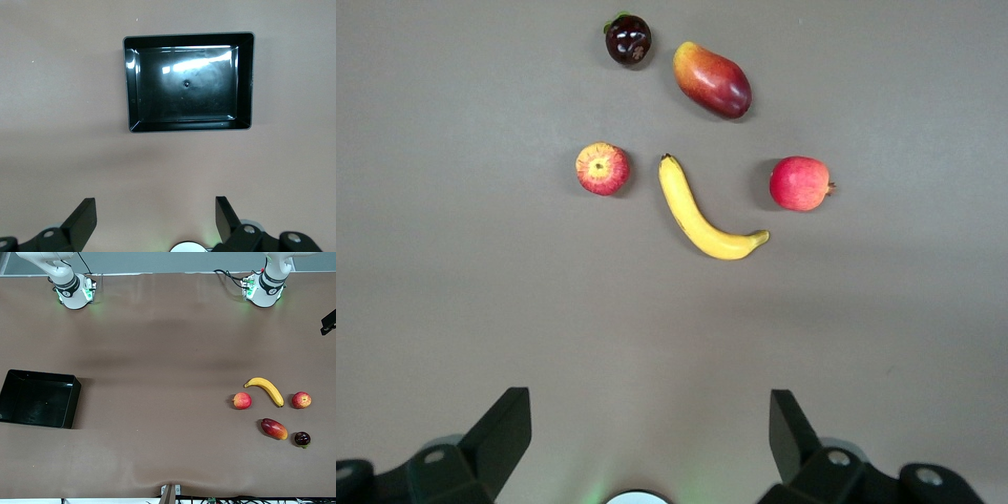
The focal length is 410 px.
From the viewpoint of this photo, the apple located at [604, 170] is 53.9 centimetres away.
The camera sees pixel [522, 52] at a depth of 57.3 centimetres.
The scene depth at the banana located at [698, 225] is 57.7 centimetres.
Weighing pixel [435, 372] against pixel [725, 75] for camera distance, the nearer is pixel [725, 75].
